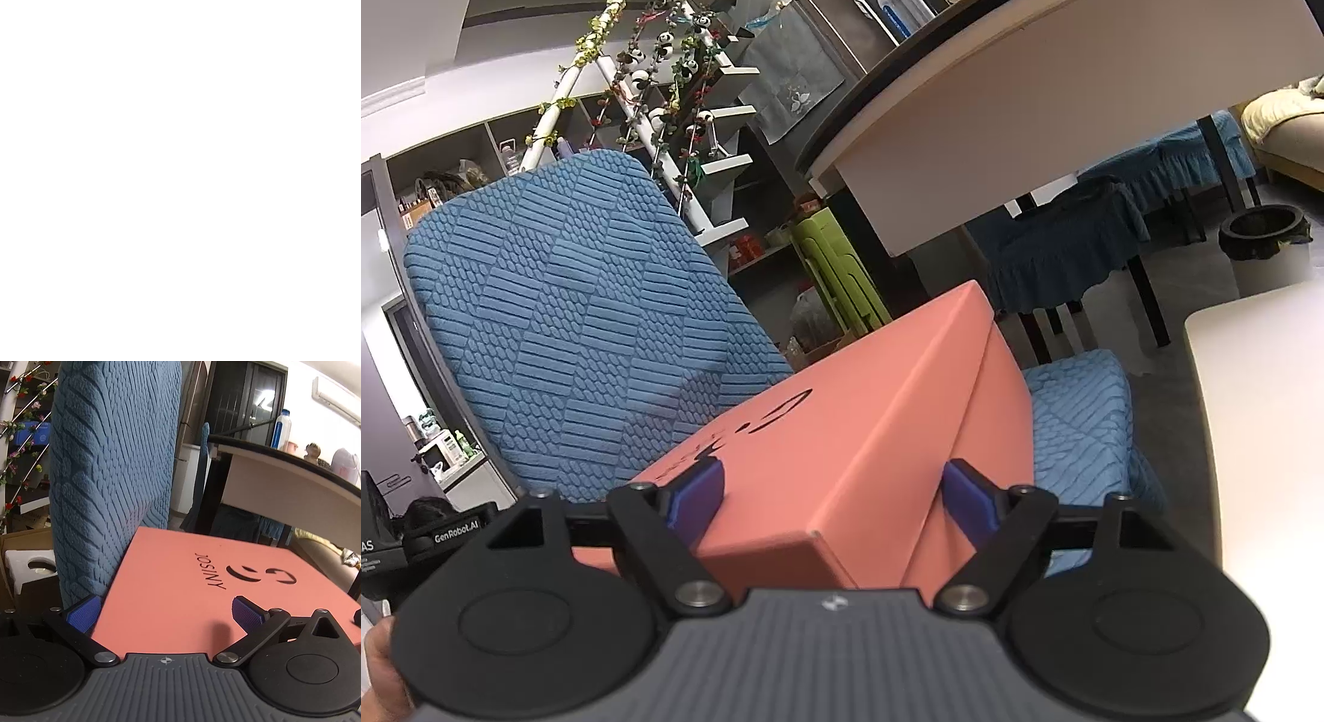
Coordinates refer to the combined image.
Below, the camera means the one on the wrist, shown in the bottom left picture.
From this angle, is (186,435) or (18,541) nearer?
(18,541)

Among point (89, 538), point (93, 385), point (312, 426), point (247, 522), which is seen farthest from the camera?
point (312, 426)

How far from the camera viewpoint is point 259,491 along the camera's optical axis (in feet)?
1.831

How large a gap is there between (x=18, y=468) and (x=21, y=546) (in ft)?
1.023

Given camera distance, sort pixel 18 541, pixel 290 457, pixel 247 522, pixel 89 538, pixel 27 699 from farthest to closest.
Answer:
pixel 247 522, pixel 18 541, pixel 290 457, pixel 89 538, pixel 27 699

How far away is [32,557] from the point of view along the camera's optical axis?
49.2 cm

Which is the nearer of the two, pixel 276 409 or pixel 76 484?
pixel 76 484

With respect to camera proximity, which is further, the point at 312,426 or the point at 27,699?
the point at 312,426

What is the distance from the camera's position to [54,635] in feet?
0.229

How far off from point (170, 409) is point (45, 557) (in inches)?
19.84

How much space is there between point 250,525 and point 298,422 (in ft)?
5.852

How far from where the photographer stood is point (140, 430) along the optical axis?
228 mm

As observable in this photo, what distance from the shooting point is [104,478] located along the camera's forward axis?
0.150 m

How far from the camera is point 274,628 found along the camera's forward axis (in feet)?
0.257

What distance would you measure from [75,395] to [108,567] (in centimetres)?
15.3

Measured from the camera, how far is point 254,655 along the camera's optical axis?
65 millimetres

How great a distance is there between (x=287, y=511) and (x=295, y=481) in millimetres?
96

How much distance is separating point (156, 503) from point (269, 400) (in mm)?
2474

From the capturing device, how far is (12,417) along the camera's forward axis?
0.413 meters

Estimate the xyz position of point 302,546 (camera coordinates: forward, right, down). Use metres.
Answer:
(1.814, 1.213, 0.045)

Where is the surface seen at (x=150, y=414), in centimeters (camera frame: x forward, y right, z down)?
(24.7, -3.8, -17.5)

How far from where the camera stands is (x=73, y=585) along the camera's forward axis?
0.154 metres

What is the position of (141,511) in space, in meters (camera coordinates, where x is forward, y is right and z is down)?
(0.306, -0.058, -0.045)
